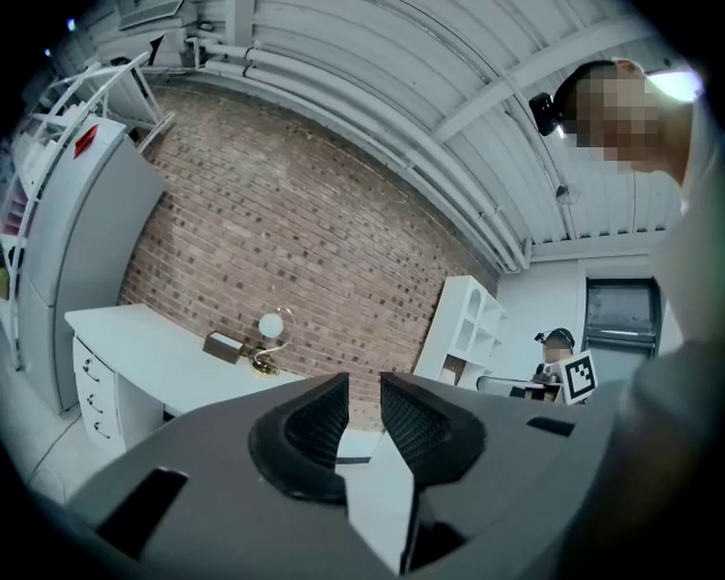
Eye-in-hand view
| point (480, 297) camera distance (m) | 1.296 |
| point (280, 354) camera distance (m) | 0.988 |
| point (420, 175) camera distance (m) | 1.279 |
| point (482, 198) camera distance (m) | 1.170 |
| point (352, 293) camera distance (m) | 1.189 |
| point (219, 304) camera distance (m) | 0.844 |
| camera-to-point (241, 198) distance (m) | 0.884 |
